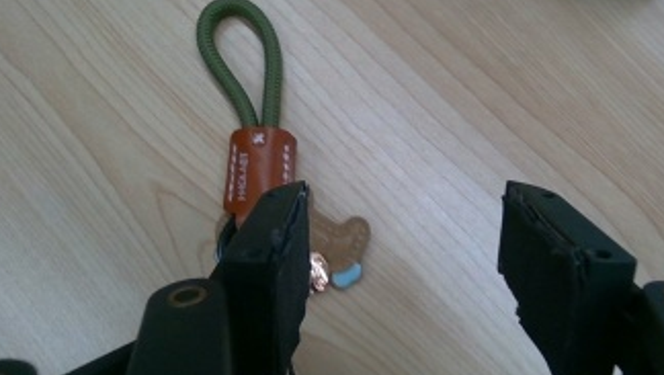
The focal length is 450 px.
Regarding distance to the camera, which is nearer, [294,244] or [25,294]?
[294,244]

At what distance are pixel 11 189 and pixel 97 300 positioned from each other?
0.188 ft

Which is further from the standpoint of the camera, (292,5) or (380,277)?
(292,5)

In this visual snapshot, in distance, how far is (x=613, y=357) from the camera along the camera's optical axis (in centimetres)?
6.8

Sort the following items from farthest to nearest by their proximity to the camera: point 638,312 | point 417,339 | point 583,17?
point 583,17 > point 417,339 > point 638,312

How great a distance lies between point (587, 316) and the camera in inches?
2.62

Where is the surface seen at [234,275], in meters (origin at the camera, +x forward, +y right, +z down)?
(0.070, -0.015, 0.014)

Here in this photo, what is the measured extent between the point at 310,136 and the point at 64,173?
98mm

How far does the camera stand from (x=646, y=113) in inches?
7.03

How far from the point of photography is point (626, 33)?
0.187m

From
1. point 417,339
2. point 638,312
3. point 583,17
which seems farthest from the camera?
point 583,17

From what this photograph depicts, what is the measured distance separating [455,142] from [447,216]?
0.102 feet

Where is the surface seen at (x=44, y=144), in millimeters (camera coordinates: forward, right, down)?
(188, -115, -17)

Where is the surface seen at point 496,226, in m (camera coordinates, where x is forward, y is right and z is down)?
(0.171, 0.065, 0.015)

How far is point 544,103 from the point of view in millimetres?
182

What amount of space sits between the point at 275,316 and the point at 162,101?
14.5cm

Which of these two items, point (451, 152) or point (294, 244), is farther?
point (451, 152)

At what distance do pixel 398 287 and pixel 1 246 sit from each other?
153 millimetres

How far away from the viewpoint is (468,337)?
163 mm

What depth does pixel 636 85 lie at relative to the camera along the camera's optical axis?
0.595 ft

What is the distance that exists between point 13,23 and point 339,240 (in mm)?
168

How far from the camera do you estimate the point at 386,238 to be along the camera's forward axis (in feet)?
0.566

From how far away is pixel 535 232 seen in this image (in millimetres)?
79
